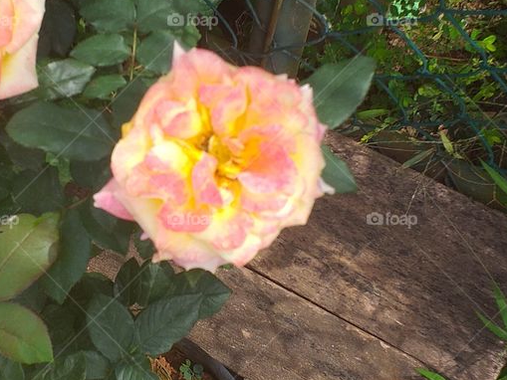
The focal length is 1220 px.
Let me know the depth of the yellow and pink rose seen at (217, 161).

0.514 m

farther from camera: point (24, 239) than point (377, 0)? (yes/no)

no

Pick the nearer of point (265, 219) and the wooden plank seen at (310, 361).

point (265, 219)

